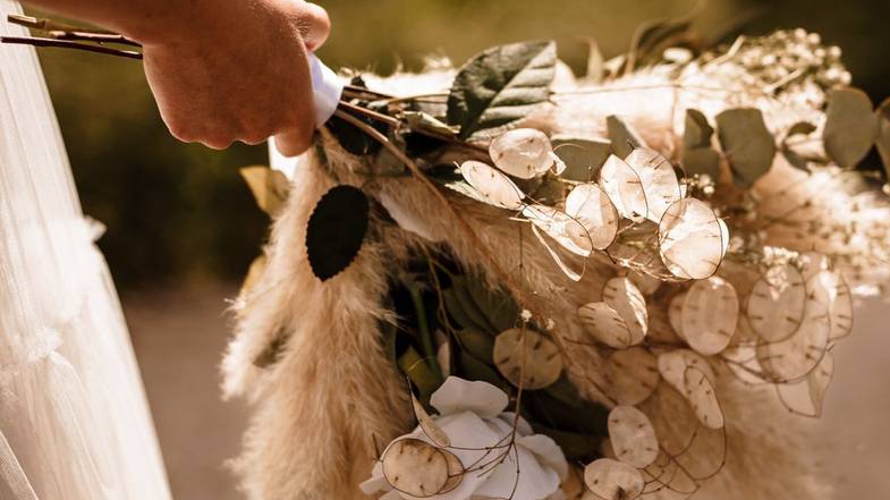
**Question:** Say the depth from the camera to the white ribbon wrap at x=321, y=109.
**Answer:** 796 mm.

